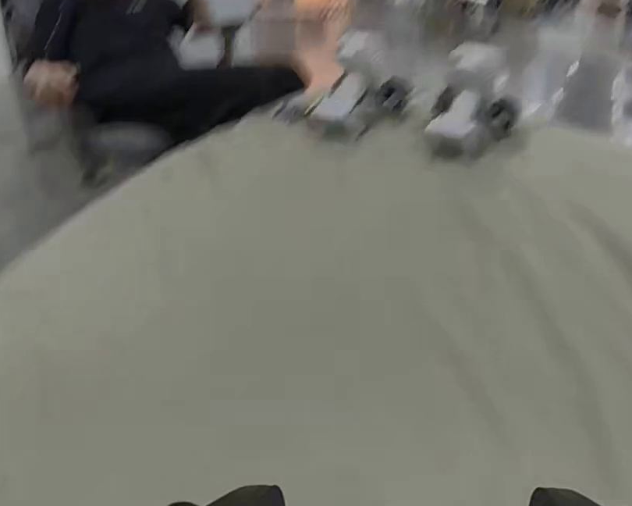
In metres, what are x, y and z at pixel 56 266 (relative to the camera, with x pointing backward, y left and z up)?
(-0.547, 0.354, -0.010)

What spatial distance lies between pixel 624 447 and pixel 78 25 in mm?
1481

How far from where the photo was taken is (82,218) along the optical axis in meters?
0.64

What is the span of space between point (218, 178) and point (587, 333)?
570 mm

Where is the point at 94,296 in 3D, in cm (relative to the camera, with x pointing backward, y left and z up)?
(-48.6, 26.3, -4.4)

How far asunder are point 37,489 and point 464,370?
1.269 feet

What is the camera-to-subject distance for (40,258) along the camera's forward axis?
22.53 inches

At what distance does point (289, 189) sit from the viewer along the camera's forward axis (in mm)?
653

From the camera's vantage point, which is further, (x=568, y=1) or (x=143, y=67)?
(x=568, y=1)

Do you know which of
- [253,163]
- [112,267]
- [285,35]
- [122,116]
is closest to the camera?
[112,267]

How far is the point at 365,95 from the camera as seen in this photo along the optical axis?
2.791 ft

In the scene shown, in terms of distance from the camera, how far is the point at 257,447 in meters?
0.32

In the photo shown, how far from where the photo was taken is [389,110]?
88.4 centimetres

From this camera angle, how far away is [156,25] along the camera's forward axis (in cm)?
121.1

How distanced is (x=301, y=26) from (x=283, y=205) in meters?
5.25

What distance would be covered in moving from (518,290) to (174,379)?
1.182 feet

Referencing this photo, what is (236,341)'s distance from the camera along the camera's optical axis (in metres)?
0.41

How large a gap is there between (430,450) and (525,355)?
5.38 inches

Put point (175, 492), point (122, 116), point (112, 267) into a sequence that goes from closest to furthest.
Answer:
point (175, 492) → point (112, 267) → point (122, 116)

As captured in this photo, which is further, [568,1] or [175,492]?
[568,1]

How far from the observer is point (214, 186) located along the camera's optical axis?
0.68m

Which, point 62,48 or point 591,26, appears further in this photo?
point 591,26

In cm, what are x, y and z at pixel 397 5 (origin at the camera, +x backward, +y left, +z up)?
(-589.4, -103.3, 368.4)
